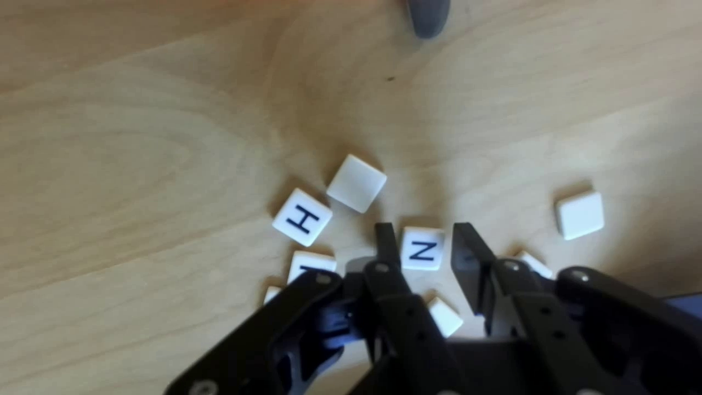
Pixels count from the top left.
If I drew a straight line from the plain tile near (357, 183) to the table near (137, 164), how long would it be? Roughly is fine. approx. 85 mm
From this photo, how wide is the plain tile? Roughly is fine. approx. 19 mm
depth from camera for the table
Roughly is fine. approx. 155 mm
Checking: how far is the plain tile from my camera right now? Roughly is fine. approx. 161 mm
